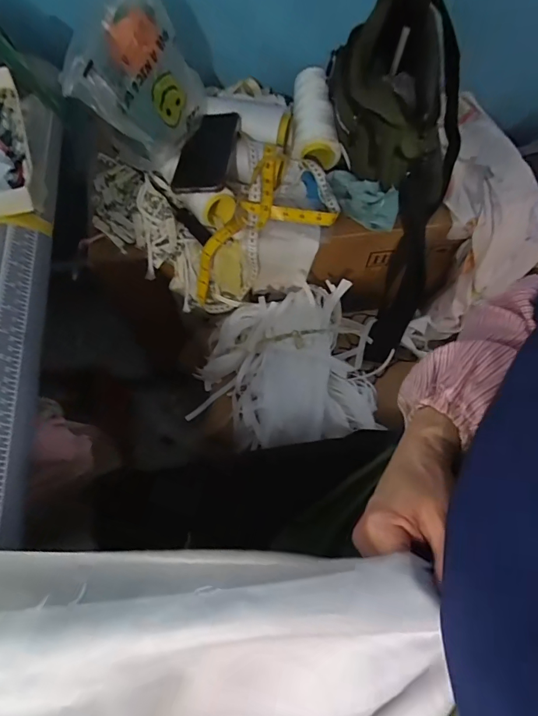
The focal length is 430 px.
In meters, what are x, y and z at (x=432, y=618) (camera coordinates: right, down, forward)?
(0.091, 0.145, 0.235)

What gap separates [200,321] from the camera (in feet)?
2.532

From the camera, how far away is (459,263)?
2.475 ft

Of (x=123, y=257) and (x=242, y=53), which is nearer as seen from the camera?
(x=123, y=257)

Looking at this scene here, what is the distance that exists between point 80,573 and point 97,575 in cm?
1.3

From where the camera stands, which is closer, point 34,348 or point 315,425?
point 34,348

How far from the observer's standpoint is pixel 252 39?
0.730 m

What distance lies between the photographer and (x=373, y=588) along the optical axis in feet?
0.792

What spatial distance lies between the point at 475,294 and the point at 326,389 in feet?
1.216

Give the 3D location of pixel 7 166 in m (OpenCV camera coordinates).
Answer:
(-0.261, -0.191, 0.429)

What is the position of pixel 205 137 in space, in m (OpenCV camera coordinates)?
(-0.102, -0.354, 0.689)

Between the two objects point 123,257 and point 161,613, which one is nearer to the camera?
point 161,613

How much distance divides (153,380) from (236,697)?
2.669ft

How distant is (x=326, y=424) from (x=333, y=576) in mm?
358

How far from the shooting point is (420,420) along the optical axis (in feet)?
1.078

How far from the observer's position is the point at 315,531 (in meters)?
0.438

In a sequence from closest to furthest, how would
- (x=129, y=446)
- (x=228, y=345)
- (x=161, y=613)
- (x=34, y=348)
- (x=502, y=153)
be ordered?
(x=161, y=613)
(x=34, y=348)
(x=228, y=345)
(x=502, y=153)
(x=129, y=446)

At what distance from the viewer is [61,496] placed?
0.530 metres

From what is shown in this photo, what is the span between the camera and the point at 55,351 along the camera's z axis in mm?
954

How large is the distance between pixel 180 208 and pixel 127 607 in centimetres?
56.3

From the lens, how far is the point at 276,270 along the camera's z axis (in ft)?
2.278

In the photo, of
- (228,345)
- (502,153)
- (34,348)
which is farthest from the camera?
(502,153)

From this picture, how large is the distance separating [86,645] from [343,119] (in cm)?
68.2
